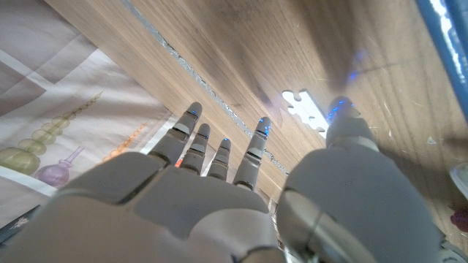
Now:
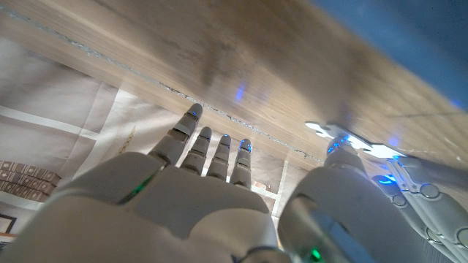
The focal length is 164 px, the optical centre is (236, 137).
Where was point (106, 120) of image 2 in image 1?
[69, 73]
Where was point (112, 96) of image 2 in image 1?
[86, 53]
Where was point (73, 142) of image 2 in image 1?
[14, 81]
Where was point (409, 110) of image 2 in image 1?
[366, 63]
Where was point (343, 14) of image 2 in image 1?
out of view
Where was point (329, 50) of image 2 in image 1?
out of view
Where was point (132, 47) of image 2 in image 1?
out of view
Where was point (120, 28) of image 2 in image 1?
out of view
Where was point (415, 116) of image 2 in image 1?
[369, 72]
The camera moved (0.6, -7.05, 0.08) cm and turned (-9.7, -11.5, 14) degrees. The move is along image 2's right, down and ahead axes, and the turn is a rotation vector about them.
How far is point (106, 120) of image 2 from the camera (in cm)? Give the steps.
In image 1: (69, 73)
Lens distortion: small, but non-square pixels can throw off triangulation
Depth: about 40.8 cm
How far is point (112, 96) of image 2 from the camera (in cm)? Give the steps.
In image 1: (86, 53)
Lens distortion: small, but non-square pixels can throw off triangulation
Depth: about 41.0 cm
